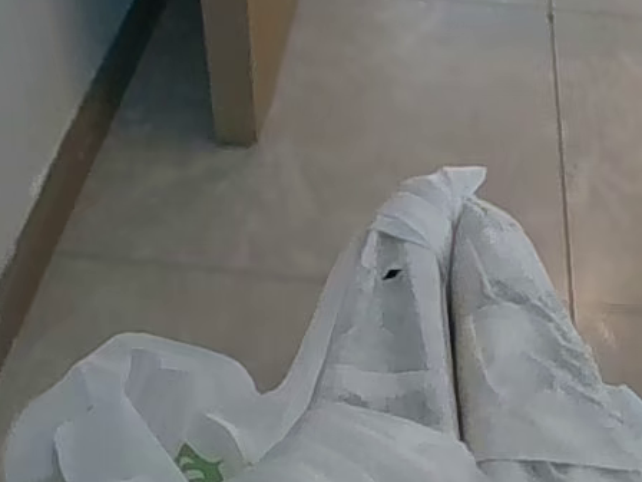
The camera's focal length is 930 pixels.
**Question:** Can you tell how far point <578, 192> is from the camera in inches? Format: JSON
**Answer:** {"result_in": 46.0}

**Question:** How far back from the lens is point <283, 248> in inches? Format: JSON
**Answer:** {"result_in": 43.1}

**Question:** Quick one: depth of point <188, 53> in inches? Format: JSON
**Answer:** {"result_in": 53.6}

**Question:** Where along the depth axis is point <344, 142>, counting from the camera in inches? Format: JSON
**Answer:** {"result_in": 48.4}

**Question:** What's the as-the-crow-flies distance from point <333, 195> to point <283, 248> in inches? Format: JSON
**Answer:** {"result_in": 4.3}

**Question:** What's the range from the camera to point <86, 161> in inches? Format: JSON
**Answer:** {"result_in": 46.0}

